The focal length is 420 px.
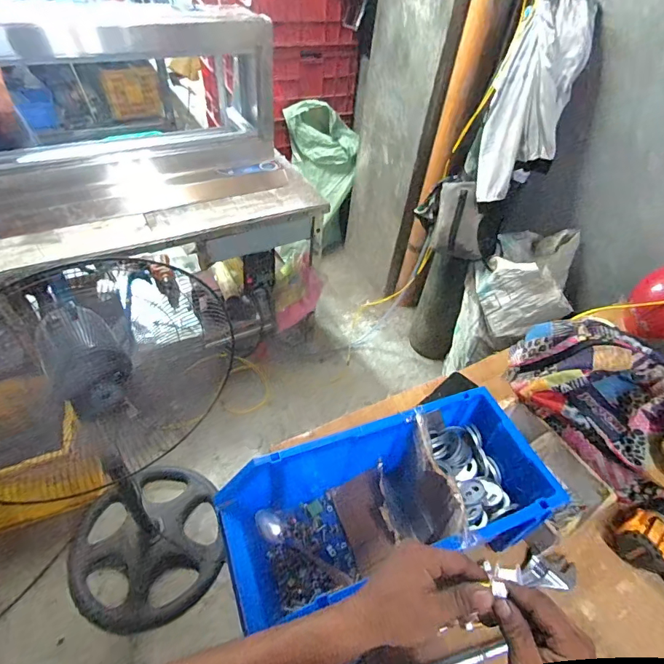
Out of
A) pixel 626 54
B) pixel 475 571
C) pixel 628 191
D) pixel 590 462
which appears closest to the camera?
pixel 475 571

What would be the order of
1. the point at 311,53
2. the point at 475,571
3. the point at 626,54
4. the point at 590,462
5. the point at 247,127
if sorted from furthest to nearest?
1. the point at 311,53
2. the point at 247,127
3. the point at 626,54
4. the point at 590,462
5. the point at 475,571

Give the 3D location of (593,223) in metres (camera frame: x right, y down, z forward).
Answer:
(0.853, -0.352, 1.374)

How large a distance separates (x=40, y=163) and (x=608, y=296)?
6.105 feet

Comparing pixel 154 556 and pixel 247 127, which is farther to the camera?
pixel 247 127

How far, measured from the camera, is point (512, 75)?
1.22 meters

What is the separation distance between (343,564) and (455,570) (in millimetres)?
299

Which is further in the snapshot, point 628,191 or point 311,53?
point 311,53

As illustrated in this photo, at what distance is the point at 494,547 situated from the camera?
680 millimetres

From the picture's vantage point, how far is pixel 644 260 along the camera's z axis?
4.222 ft

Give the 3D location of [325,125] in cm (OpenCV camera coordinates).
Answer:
(-3.2, -106.5, 217.5)

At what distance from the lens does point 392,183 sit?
195.5 centimetres

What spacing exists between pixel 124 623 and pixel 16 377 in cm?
100.0

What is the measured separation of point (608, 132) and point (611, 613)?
126.1cm

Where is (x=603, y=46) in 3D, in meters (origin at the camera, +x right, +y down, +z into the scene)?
(0.760, -0.800, 1.181)

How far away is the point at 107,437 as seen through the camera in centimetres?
153.1

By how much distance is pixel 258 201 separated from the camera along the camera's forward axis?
146.1 cm

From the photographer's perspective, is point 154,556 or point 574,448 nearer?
point 574,448

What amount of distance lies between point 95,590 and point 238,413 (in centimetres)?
76.3

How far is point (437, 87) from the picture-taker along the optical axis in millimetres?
1573

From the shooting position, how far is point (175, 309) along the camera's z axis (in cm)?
178.1

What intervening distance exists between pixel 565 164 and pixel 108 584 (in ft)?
6.36

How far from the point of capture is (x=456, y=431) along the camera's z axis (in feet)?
2.29
